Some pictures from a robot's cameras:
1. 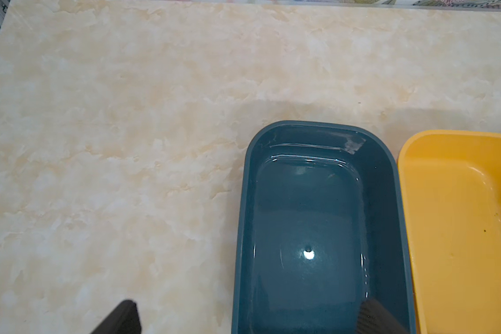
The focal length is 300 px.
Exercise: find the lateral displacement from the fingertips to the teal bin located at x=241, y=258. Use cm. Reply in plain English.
Lining my fingers up with the teal bin located at x=241, y=258 takes a sideways move of 0.9 cm left.
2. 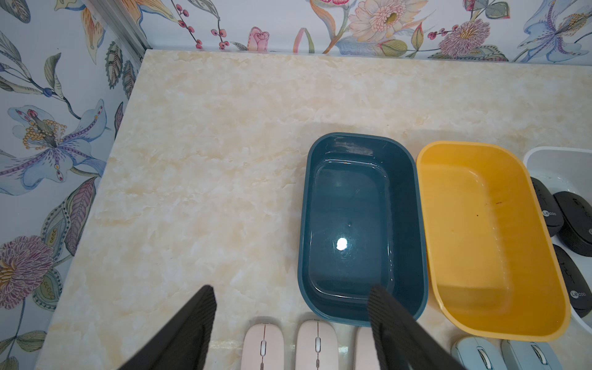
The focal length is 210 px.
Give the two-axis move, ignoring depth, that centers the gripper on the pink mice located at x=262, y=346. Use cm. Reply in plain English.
Lining up the fingers on the pink mice located at x=262, y=346 means moving them 4.0 cm left and 21.6 cm down.
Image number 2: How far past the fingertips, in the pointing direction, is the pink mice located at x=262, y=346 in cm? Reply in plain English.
The remaining forward travel before the fingers are even with the pink mice located at x=262, y=346 is 8.9 cm.
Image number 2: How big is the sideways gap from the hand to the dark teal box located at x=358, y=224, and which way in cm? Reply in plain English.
In the left-right direction, the dark teal box located at x=358, y=224 is displaced from the claw by 10.7 cm right.
